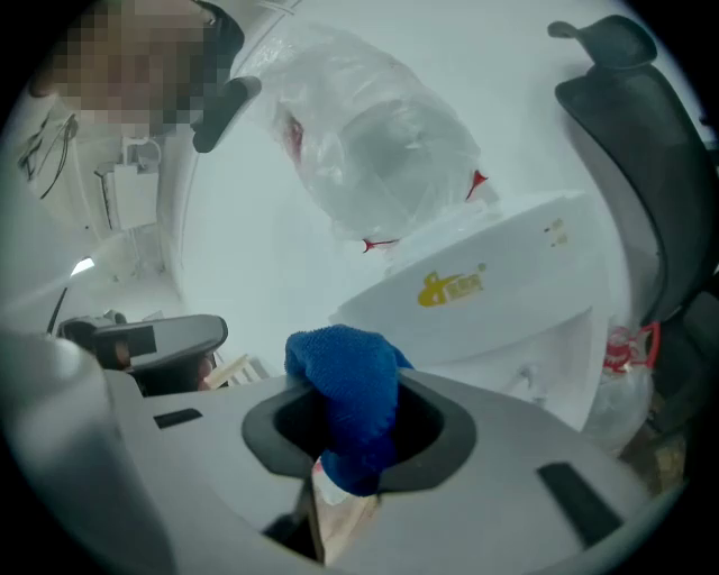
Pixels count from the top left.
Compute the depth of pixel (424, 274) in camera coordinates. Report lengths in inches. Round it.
6 in
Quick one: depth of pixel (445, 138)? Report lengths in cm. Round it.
14 cm
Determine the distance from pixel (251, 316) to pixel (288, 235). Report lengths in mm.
666 mm
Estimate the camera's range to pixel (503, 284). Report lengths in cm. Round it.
12 cm
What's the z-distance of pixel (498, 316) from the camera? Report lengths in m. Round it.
0.13 m
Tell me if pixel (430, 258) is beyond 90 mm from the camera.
Yes
